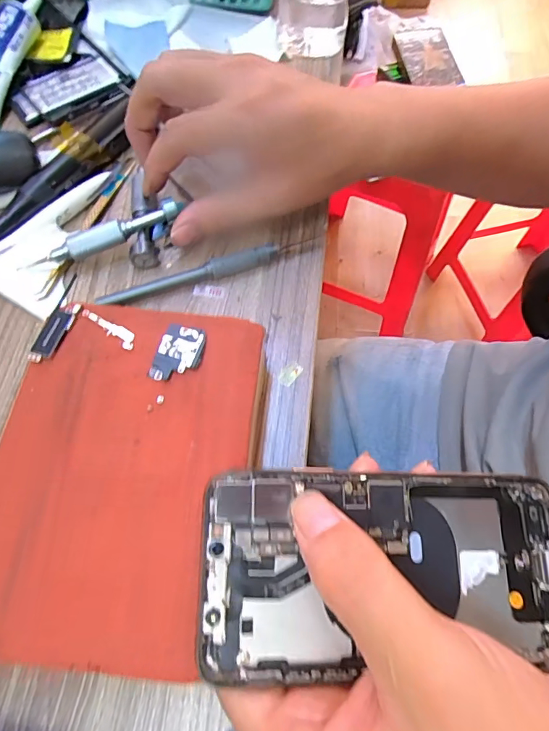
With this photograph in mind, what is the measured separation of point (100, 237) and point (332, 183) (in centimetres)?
15.1

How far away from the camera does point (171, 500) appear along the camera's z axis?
0.198m

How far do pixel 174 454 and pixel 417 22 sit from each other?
2017 mm

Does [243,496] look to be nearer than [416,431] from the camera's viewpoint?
Yes

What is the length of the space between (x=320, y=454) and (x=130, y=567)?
0.267 metres

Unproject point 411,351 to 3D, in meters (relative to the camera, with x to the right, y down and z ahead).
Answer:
(0.134, -0.014, 0.445)

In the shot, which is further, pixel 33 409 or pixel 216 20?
pixel 216 20

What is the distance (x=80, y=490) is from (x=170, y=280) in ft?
0.464

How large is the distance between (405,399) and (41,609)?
32.0 centimetres

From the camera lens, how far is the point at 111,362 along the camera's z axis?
0.748ft

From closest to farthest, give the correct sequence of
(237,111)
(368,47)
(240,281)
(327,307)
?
(237,111) < (240,281) < (327,307) < (368,47)

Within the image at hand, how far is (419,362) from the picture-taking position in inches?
16.93

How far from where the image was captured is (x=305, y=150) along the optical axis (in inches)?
10.28

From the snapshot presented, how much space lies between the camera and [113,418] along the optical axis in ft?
0.706

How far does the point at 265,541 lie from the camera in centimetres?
16.3

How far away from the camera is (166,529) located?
19.3 cm

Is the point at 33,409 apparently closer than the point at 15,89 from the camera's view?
Yes

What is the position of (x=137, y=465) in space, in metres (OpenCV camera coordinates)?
(-0.062, 0.045, 0.205)

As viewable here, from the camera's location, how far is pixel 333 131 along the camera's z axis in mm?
264

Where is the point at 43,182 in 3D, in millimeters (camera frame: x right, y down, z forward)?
(-158, -126, 312)

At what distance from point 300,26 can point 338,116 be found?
7.33 inches

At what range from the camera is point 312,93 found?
26.0 centimetres

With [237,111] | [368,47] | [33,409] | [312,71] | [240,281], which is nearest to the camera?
[33,409]
